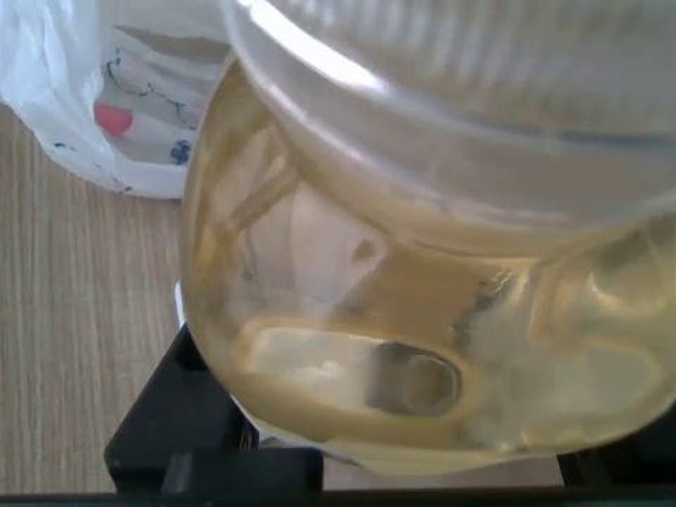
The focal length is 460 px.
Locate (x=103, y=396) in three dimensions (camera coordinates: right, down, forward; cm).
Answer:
(-12.1, 7.4, 23.9)

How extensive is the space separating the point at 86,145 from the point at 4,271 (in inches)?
3.13

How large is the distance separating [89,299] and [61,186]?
0.249ft

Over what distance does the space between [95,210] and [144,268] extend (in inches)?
1.87

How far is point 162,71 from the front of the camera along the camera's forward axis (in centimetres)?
31.2

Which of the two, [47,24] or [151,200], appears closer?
[47,24]

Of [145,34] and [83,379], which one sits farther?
[145,34]

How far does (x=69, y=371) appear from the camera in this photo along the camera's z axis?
9.36 inches

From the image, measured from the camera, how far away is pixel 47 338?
0.240 m

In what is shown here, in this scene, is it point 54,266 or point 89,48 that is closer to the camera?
point 89,48

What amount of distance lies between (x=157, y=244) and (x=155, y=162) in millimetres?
51

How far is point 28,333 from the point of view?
23.8cm

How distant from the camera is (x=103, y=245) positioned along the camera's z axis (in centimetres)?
27.5

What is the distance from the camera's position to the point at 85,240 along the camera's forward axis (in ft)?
0.890

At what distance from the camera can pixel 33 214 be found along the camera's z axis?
10.46 inches

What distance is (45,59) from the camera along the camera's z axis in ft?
0.734

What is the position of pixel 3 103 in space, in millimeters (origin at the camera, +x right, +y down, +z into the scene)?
(-199, -90, 275)

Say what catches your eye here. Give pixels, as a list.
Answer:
- bottle (447, 282)
